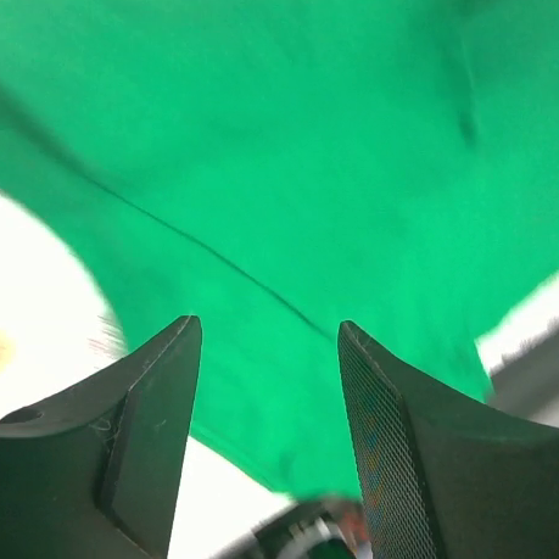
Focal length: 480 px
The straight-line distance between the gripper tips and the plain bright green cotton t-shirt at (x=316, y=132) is 14.4 cm.
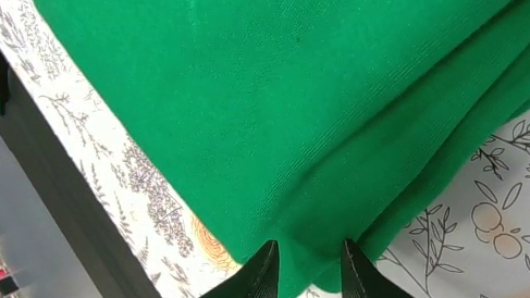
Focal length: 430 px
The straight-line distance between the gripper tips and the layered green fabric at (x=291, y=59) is 6.3 cm.
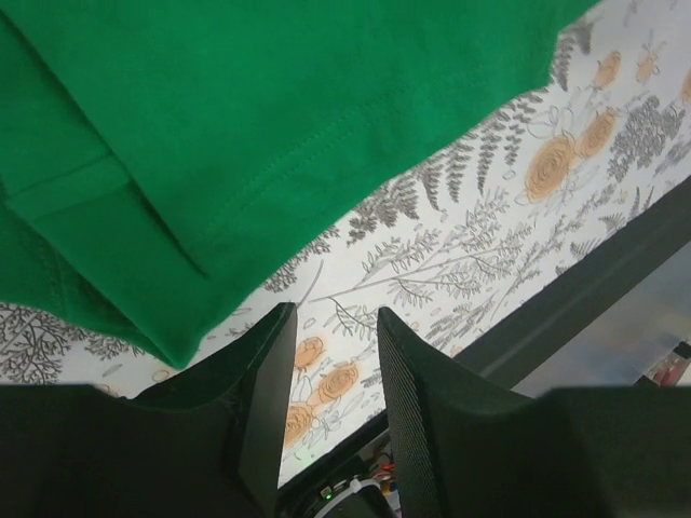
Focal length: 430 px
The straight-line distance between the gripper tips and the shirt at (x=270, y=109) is 7.1 cm.
